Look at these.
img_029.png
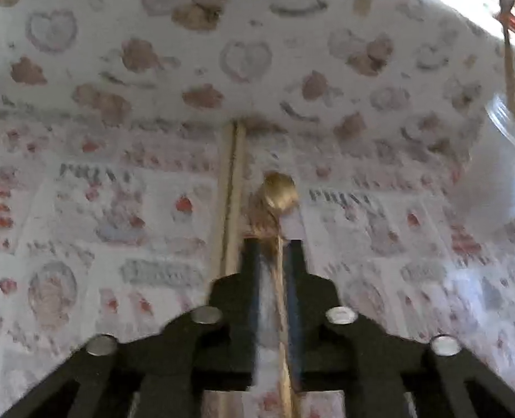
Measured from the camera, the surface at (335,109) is 0.27 meters away.
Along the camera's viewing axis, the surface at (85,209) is 0.19 meters out.
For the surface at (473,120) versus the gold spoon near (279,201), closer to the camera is the gold spoon near (279,201).
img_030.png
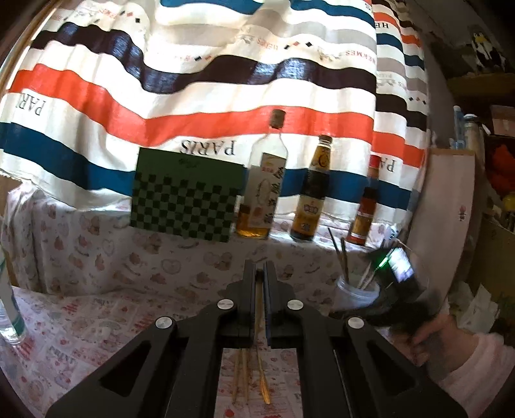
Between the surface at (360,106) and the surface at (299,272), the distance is 0.40 meters.
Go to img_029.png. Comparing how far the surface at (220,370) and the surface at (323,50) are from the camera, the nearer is the surface at (220,370).
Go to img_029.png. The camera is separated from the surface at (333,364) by 0.07 meters.
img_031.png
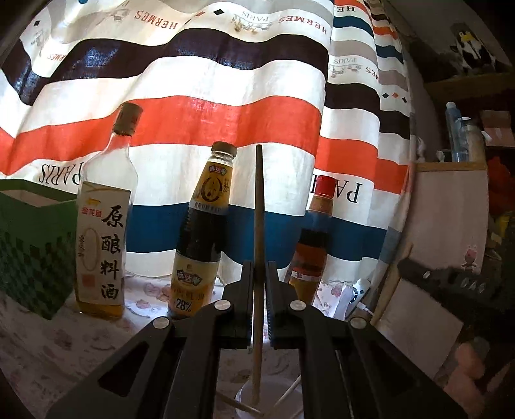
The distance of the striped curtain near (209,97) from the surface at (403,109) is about 0.41 meters.
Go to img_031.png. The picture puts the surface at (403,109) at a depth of 0.31 meters.
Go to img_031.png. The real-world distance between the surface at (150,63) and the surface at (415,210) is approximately 0.51 meters.
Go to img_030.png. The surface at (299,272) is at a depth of 0.40 meters.
